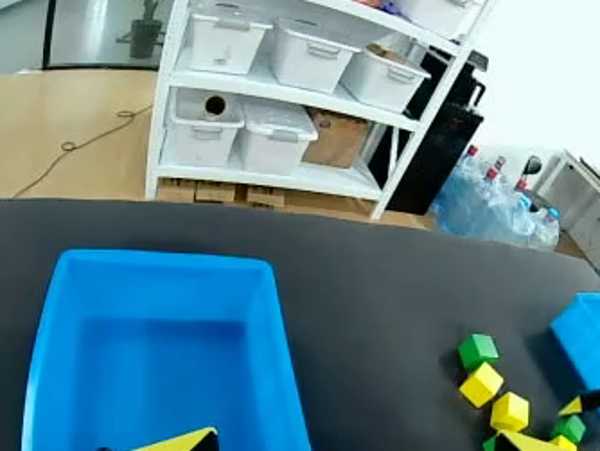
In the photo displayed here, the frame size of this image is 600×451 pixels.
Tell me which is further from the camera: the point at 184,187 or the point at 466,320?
the point at 184,187

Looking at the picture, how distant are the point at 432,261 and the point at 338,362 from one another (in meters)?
0.241

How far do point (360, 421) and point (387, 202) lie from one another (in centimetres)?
165.5

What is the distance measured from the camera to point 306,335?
34.2cm

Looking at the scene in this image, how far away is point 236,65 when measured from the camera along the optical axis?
1.304 metres

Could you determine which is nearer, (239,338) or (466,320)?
(239,338)

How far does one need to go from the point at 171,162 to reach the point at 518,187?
5.994ft

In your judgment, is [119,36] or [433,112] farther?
[119,36]

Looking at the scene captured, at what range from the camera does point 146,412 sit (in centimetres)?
23.9

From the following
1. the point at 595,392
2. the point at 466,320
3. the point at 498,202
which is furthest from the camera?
the point at 498,202

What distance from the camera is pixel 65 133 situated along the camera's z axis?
5.566ft

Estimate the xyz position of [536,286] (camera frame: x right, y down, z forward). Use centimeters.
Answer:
(40.6, 9.3, 55.7)

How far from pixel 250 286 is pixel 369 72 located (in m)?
1.324

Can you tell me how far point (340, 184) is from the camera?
5.790 feet

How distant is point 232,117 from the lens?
4.699 feet

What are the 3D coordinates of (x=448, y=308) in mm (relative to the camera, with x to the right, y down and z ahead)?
(183, 100, 435)

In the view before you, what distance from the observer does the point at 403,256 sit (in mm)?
487

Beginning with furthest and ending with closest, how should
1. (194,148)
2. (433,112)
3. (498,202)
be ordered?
(498,202), (433,112), (194,148)

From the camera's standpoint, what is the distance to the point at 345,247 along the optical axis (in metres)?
0.464

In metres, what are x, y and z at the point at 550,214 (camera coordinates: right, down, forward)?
(1.328, -0.113, 1.720)

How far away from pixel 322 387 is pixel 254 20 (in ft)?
4.296

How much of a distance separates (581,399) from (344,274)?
0.314 meters

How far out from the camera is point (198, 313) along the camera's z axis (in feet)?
1.018
